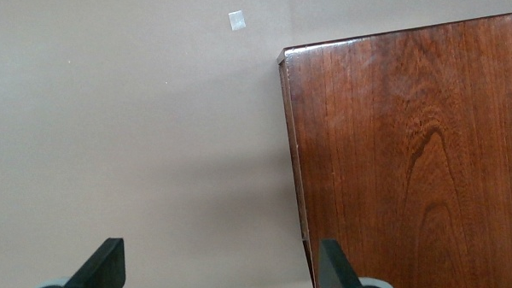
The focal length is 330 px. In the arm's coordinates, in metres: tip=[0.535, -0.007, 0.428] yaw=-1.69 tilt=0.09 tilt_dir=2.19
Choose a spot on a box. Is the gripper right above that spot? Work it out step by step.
Box: pixel (402, 161)
Where the gripper would land: (254, 120)
Gap right in the picture ≈ 0.178 m
Gap up in the picture ≈ -0.019 m
Picture right, in the arm's axes = (cos(yaw), sin(yaw)) = (cos(-1.69), sin(-1.69)) = (-0.119, -0.993)
Picture up, in the arm's axes = (-sin(yaw), cos(yaw)) = (0.993, -0.119)
Move = gap right × picture right + gap up × picture up = 0.178 × (-0.119, -0.993) + (-0.019) × (0.993, -0.119) = (-0.040, -0.174) m
Goal = tip + move = (0.535, -0.007) + (-0.040, -0.174) = (0.495, -0.181) m
Distance to move = √((-0.040)² + (-0.174)²) = 0.179 m
Lined up (within 0.02 m)? 0.179 ≥ 0.02, so no
